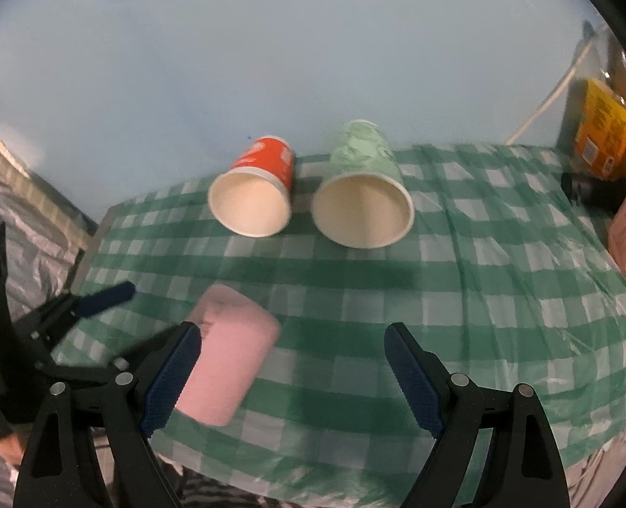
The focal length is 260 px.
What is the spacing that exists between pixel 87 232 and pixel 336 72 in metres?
0.664

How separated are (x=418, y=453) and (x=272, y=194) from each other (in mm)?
302

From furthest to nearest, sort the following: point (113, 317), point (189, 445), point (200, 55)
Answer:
point (113, 317) > point (200, 55) > point (189, 445)

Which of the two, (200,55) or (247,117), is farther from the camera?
(247,117)

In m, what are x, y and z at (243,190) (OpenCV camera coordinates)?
(-0.082, -0.076, 0.298)

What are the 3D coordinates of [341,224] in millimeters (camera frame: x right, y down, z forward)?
(27, -28, 247)

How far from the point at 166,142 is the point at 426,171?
36.5 centimetres

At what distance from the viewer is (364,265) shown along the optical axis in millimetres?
234

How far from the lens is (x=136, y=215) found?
0.393 m

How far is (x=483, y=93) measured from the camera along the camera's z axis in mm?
221

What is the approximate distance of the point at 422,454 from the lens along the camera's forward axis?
13.7 cm

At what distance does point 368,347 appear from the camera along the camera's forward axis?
0.194m

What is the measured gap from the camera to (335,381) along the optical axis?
0.611 feet

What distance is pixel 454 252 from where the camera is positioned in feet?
0.707

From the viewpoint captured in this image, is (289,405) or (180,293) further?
(180,293)

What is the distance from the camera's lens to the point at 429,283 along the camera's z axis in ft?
0.683

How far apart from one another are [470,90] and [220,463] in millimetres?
465

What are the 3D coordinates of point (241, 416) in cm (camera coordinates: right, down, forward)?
(-5.8, 13.8, 18.4)

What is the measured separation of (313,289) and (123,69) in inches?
14.58

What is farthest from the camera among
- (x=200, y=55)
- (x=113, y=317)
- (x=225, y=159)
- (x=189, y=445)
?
(x=225, y=159)

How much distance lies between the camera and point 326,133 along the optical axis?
0.311 m

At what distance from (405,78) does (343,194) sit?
0.158 m

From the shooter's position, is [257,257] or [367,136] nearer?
[367,136]
